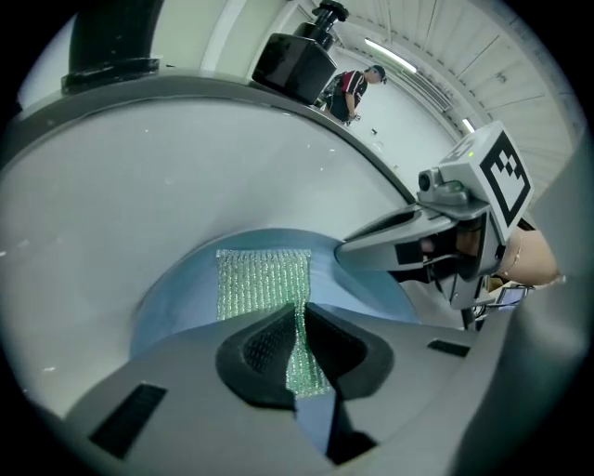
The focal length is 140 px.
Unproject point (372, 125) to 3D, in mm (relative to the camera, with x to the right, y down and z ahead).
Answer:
(1969, -2953, 2847)

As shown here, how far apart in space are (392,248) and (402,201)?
12.4cm

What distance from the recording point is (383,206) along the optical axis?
6.90 inches

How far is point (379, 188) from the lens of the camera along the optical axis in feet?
0.56

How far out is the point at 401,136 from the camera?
2.67 metres

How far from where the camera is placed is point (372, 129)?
2920 millimetres

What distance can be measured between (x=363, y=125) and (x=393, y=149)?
1.01 m

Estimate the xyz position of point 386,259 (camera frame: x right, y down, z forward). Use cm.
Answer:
(6.7, 1.7, 9.6)

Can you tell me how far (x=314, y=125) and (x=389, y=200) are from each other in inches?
5.44

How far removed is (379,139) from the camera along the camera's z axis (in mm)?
3005

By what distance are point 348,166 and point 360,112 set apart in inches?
172.75

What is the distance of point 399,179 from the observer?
0.509 feet

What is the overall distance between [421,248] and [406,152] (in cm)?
447.7

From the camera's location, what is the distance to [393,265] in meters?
0.09

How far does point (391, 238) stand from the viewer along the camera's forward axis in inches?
3.55

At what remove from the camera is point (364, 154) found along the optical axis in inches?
6.35

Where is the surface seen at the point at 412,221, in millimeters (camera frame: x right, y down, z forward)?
(90, -12, 92)

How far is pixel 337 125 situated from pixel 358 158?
0.169 ft
